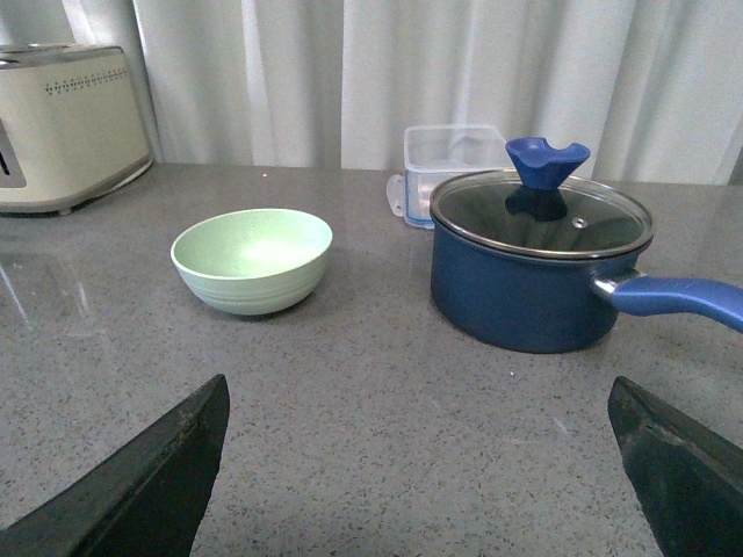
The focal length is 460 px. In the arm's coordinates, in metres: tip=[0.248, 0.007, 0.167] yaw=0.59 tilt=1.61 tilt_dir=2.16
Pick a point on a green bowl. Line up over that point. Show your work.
Green bowl: pixel (252, 260)
Where the gripper would land: below the picture
Gap right in the picture ≈ -0.126 m
Gap up in the picture ≈ 0.324 m
Picture right, in the arm's axes = (cos(yaw), sin(yaw)) = (cos(0.59), sin(0.59)) = (0.831, 0.556)
Picture up, in the arm's axes = (-sin(yaw), cos(yaw)) = (-0.556, 0.831)
Move = gap right × picture right + gap up × picture up = -0.126 × (0.831, 0.556) + 0.324 × (-0.556, 0.831) = (-0.285, 0.199) m
New position = tip + move = (0.248, 0.007) + (-0.285, 0.199) = (-0.037, 0.206) m
Length of the move = √((-0.285)² + 0.199²) = 0.348 m
Lined up before moving (within 0.02 m)? 0.348 ≥ 0.02, so no
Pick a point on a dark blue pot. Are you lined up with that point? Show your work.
Dark blue pot: pixel (536, 272)
Where the gripper would land: below the picture
Gap right in the picture ≈ 0.099 m
Gap up in the picture ≈ 0.195 m
Picture right, in the arm's axes = (cos(yaw), sin(yaw)) = (cos(0.59), sin(0.59)) = (0.831, 0.556)
Picture up, in the arm's axes = (-sin(yaw), cos(yaw)) = (-0.556, 0.831)
Move = gap right × picture right + gap up × picture up = 0.099 × (0.831, 0.556) + 0.195 × (-0.556, 0.831) = (-0.026, 0.217) m
New position = tip + move = (0.248, 0.007) + (-0.026, 0.217) = (0.222, 0.224) m
Length of the move = √((-0.026)² + 0.217²) = 0.219 m
Lined up (within 0.02 m)? 0.219 ≥ 0.02, so no
